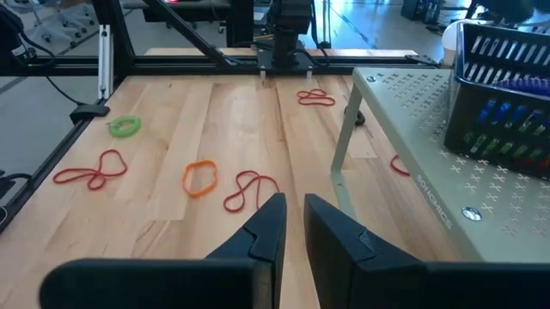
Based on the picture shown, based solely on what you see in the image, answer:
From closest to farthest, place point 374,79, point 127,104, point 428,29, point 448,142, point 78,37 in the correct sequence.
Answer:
point 448,142 → point 374,79 → point 127,104 → point 78,37 → point 428,29

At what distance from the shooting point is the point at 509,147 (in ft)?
0.548

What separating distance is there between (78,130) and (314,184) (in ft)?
1.290

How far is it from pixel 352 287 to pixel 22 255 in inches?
14.17

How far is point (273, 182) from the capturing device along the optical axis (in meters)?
0.377

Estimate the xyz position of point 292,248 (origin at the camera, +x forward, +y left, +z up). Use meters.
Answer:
(0.299, -0.022, -0.100)

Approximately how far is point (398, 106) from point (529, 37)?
143 millimetres

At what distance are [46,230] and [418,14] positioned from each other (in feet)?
17.837

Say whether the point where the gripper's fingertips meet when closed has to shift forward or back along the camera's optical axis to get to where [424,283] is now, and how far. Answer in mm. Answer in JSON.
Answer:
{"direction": "back", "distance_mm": 73}

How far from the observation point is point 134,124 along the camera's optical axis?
466mm

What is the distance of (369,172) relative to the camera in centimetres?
39.9

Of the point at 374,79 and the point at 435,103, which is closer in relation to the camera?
the point at 435,103

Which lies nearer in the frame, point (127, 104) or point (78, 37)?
point (127, 104)

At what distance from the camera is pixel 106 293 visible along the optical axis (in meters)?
0.034

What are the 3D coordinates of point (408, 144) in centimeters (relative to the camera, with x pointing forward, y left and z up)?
(19.3, -9.5, 0.8)

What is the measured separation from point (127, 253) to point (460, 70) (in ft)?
1.089

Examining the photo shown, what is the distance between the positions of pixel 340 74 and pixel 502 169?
0.533 m

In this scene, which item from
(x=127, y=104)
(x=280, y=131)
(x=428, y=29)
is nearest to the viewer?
(x=280, y=131)

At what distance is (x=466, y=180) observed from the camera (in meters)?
0.165

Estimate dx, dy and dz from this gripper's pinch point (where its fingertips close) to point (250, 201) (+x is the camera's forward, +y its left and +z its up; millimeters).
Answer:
(241, 38, -38)

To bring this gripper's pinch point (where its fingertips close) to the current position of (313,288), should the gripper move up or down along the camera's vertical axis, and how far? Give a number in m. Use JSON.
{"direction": "down", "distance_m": 0.109}

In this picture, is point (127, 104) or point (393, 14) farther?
point (393, 14)

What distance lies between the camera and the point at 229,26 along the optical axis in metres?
1.007

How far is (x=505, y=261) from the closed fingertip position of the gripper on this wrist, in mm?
101

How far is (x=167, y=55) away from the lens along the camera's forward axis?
0.684 m

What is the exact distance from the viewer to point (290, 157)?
419mm

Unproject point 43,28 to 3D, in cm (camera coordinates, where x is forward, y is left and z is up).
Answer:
(318.0, 264.0, 147.2)
